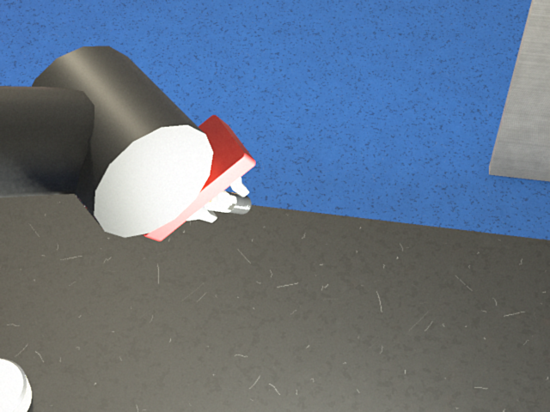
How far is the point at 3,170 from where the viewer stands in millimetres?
527

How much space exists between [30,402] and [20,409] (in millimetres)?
25

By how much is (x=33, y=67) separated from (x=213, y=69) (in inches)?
20.02

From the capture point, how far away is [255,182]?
232.0 centimetres

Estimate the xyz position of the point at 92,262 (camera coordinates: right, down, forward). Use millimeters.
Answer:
(-244, 75, 1234)

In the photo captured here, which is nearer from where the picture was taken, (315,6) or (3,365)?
(3,365)

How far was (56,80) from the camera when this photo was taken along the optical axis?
582 mm

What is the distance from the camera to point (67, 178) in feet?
1.822

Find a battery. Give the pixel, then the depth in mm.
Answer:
(229, 202), 800 mm

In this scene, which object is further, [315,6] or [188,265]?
[315,6]

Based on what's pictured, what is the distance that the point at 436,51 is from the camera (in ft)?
8.721

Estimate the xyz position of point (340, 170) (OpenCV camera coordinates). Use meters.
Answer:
(0.167, -0.091, 2.348)

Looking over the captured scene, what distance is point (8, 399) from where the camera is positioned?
1.059 m

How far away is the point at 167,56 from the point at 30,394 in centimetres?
168.1

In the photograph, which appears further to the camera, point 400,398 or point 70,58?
point 400,398

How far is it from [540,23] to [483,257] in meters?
0.908

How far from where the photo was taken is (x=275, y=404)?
1.095m

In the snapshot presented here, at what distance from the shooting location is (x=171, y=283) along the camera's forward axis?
1211 mm
